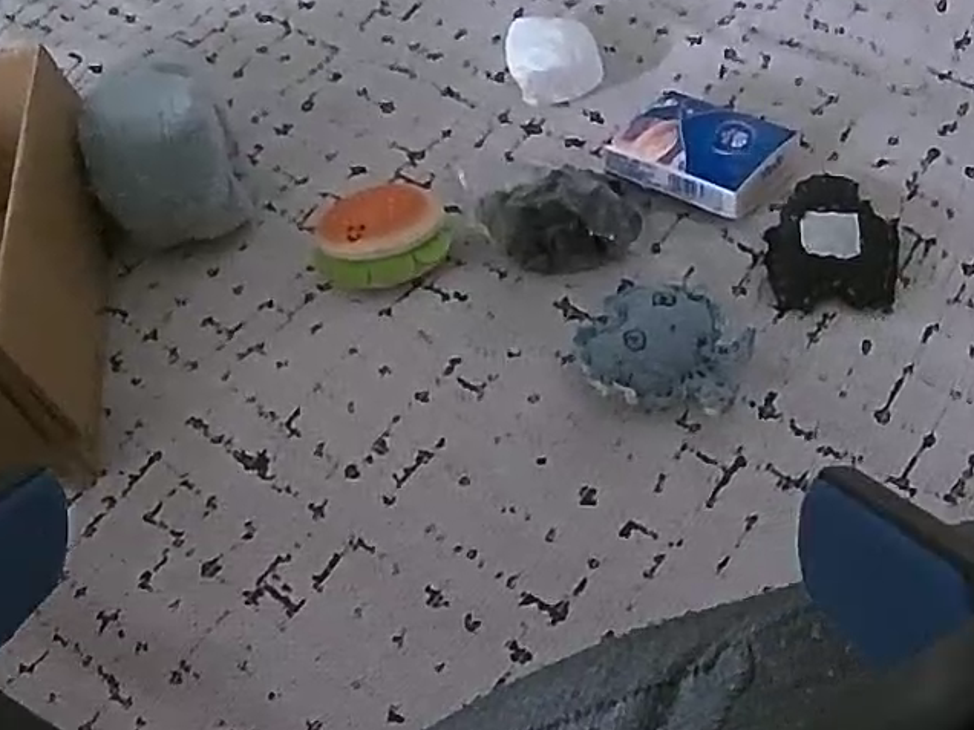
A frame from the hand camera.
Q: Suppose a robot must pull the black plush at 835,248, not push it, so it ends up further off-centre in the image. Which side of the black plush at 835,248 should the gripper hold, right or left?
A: right
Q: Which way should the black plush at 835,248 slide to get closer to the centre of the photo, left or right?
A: left
